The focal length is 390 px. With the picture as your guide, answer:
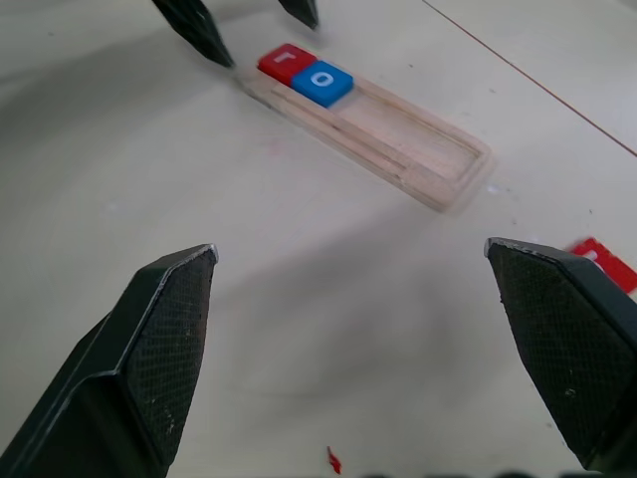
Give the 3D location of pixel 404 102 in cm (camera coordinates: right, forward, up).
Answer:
(6.1, 26.2, 9.1)

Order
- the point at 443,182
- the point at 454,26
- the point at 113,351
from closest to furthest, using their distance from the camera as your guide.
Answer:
1. the point at 113,351
2. the point at 443,182
3. the point at 454,26

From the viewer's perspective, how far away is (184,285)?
8.0 centimetres

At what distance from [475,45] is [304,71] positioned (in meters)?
0.134

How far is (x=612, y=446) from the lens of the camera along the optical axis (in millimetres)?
63

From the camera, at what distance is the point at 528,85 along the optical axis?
26.8 cm

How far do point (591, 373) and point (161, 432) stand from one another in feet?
0.240

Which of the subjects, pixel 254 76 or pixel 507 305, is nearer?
pixel 507 305

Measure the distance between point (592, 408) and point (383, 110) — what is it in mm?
227

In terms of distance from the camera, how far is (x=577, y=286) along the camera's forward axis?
0.225 feet

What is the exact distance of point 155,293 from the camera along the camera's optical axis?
0.224 ft

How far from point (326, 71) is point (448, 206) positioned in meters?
0.130

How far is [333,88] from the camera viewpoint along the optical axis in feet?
0.859

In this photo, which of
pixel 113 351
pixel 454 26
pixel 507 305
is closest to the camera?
pixel 113 351

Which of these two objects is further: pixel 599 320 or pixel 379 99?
pixel 379 99

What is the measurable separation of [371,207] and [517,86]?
0.149 metres

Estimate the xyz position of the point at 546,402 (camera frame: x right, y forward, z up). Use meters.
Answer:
(0.047, 0.078, -0.033)

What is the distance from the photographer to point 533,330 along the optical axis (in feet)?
0.268

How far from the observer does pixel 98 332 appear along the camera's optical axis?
0.062 m

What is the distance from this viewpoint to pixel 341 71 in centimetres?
27.1

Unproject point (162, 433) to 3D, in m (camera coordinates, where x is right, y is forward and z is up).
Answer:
(-0.026, 0.067, -0.034)

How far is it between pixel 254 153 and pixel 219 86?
6.9 cm

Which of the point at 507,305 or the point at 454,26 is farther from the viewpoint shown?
the point at 454,26
